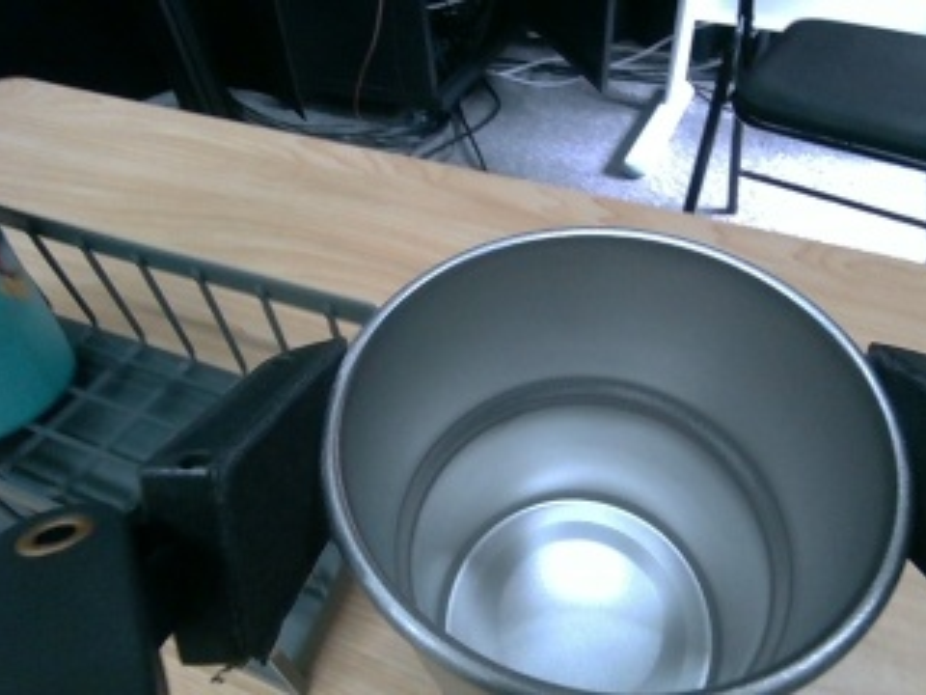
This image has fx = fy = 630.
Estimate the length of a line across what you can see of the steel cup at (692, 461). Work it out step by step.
True size ~ 7.3 cm
Edge pixels: (322, 461), (907, 461)
Size in the image = 907 - 322 = 585 px
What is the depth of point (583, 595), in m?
0.122
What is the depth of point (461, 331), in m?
0.103
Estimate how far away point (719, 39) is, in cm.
194.7
